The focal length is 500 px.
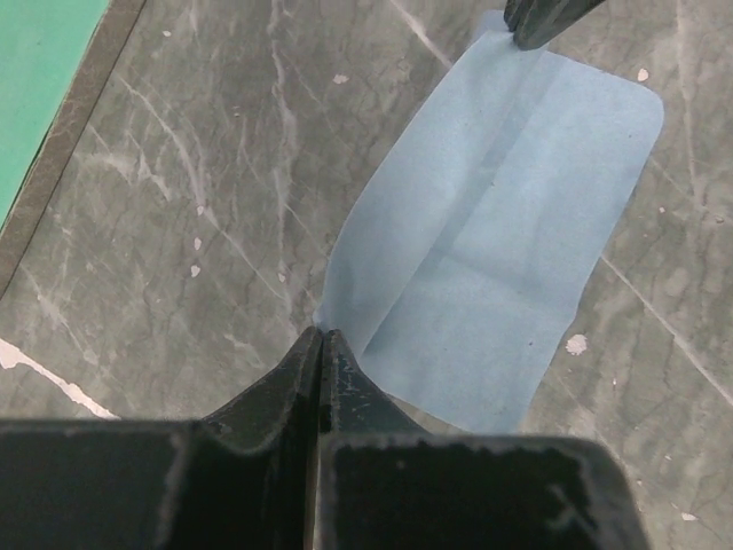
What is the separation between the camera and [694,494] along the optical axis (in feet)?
0.567

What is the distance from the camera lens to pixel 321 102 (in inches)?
7.49

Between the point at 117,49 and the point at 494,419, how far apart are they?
0.681 ft

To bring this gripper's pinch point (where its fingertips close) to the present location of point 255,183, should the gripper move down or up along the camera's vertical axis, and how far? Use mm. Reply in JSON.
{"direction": "up", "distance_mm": 54}

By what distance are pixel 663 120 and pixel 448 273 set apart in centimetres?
9.2

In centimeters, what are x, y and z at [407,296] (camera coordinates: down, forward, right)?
(0.8, 18.4, 1.5)

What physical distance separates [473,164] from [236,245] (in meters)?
0.094

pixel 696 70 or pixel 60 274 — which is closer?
pixel 696 70

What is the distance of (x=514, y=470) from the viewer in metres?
0.033

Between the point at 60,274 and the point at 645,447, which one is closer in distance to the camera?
the point at 645,447

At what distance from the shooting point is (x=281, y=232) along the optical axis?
0.625 ft

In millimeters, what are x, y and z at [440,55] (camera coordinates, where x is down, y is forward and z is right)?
(-82, 186, 27)

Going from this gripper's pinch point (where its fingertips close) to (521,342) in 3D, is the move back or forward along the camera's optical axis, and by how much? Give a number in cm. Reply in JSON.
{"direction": "forward", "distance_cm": 3.1}

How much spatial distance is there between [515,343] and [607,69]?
10.3 centimetres

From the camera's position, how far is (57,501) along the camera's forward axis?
30mm

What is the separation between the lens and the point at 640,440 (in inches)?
6.89

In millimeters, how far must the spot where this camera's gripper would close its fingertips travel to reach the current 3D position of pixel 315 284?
43

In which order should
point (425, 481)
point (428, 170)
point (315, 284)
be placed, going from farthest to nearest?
point (315, 284) > point (428, 170) > point (425, 481)

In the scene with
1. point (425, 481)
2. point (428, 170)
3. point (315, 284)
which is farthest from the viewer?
point (315, 284)

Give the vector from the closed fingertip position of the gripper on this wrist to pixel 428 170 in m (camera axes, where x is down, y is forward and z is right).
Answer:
(-0.054, 0.019, 0.034)

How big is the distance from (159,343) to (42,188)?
0.258 ft

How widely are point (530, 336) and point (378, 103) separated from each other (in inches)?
4.05

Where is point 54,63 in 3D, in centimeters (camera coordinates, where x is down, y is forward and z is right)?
(-8.8, 19.9, -13.0)

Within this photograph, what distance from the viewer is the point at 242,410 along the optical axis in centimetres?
8.3

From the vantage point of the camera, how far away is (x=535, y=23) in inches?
5.21

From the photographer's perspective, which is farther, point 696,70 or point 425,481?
point 696,70

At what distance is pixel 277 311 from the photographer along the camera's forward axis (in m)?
0.190
